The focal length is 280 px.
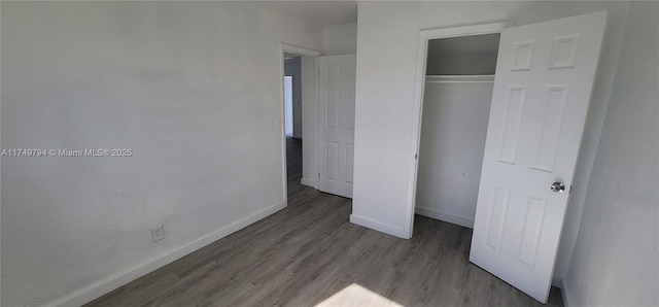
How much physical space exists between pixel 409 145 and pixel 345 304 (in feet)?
4.95

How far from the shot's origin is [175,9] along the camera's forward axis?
2240 mm

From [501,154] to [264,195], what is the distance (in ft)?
7.99

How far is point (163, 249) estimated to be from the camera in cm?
240

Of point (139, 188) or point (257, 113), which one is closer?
point (139, 188)

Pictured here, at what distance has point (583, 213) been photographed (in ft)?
6.57

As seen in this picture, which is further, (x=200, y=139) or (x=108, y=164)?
(x=200, y=139)

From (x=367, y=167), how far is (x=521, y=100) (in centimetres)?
151

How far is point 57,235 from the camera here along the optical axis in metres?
1.81

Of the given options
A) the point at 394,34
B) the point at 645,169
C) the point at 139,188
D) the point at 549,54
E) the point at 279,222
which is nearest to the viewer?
the point at 645,169

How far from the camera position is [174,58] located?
2.28 metres

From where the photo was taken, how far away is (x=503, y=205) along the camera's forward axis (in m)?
2.21

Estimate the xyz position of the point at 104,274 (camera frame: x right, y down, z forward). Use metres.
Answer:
(-1.66, 0.89, 2.06)

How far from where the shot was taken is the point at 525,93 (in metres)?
1.98

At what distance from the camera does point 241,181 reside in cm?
300

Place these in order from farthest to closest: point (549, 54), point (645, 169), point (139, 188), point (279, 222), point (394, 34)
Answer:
point (279, 222)
point (394, 34)
point (139, 188)
point (549, 54)
point (645, 169)

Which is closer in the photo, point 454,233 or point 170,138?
point 170,138

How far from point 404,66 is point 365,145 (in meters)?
0.88

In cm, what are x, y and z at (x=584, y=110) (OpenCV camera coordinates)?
(159, -27, 174)

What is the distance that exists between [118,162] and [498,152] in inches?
113

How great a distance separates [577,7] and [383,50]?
4.62 feet

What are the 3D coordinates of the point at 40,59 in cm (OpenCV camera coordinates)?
(-169, -55, 164)

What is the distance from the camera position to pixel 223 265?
243 cm
